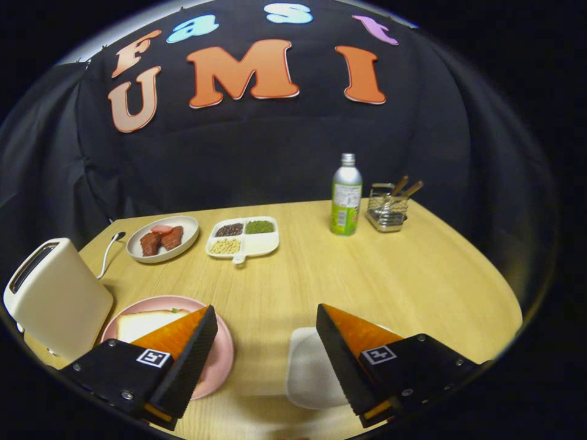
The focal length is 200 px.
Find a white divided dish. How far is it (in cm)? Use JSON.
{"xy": [242, 236], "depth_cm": 47.6}
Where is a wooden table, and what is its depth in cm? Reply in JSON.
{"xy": [359, 274], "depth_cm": 33.5}
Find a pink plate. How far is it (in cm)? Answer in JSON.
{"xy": [221, 360], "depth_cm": 19.1}
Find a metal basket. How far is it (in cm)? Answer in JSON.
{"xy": [387, 207], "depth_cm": 41.4}
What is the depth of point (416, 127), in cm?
49.0
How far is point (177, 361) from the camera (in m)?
0.068
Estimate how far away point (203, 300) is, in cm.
31.0
